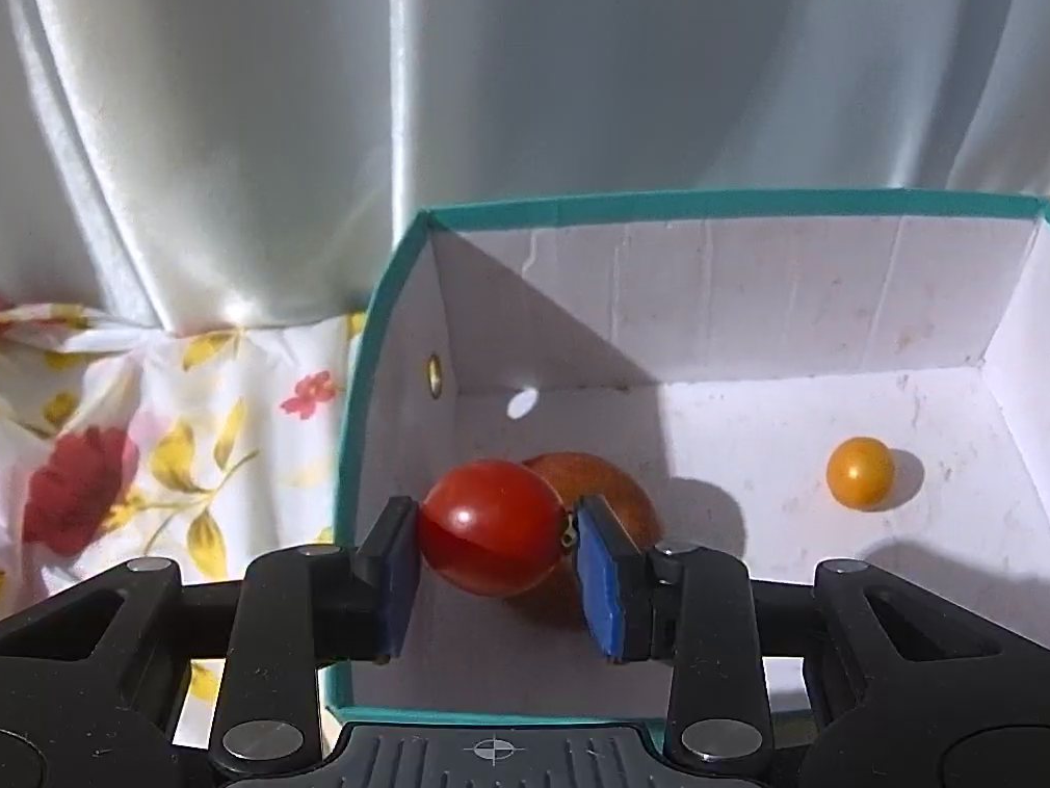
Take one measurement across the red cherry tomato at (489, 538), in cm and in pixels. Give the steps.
Physical span ≈ 2.5 cm
Edge pixels: (483, 594), (498, 460)
Span in the image = √((498 - 483)² + (594 - 460)²) = 135 px
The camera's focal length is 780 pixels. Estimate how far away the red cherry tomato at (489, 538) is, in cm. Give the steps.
Depth = focal length · physical span / span in the image = 780 · 2.5 / 135 = 14.4 cm
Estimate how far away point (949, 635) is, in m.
0.07
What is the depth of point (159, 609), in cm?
8.3
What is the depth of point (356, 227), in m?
0.39
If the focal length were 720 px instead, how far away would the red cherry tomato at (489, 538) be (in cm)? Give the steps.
Depth = focal length · physical span / span in the image = 720 · 2.5 / 135 = 13.3 cm
